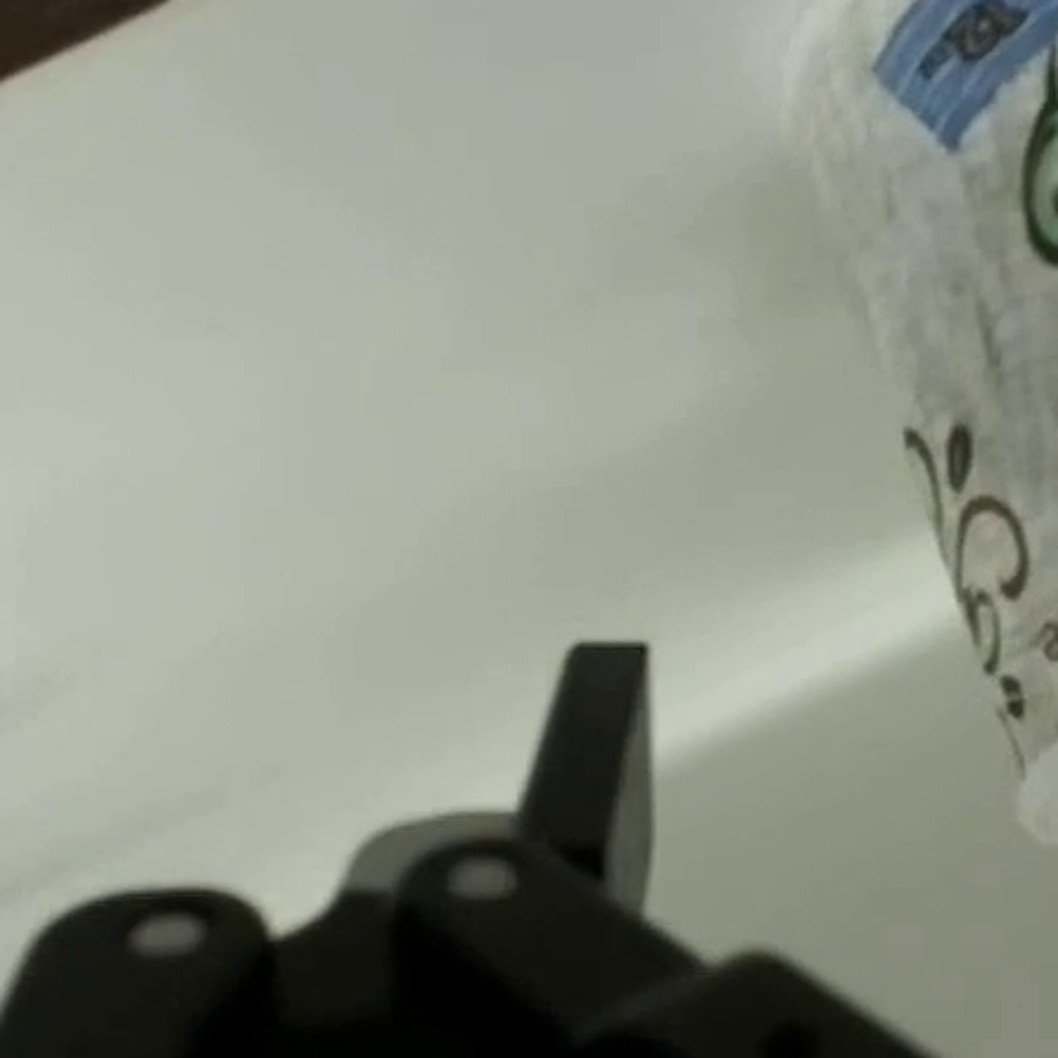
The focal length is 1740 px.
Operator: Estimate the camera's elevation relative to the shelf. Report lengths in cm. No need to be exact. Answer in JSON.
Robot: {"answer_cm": 16}
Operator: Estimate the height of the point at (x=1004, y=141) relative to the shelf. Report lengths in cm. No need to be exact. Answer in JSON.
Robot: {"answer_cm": 4}
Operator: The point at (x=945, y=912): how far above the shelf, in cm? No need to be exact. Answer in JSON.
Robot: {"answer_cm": 7}
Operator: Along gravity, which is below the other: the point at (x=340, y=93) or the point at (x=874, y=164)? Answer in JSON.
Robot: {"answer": "point at (x=340, y=93)"}
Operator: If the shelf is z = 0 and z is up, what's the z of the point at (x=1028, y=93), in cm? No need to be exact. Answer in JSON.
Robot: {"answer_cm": 3}
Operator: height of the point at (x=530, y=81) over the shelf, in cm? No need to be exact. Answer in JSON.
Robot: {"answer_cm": 0}
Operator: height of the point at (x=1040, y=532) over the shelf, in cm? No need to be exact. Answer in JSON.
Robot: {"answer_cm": 9}
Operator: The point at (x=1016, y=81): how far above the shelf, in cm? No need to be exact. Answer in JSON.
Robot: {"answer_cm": 3}
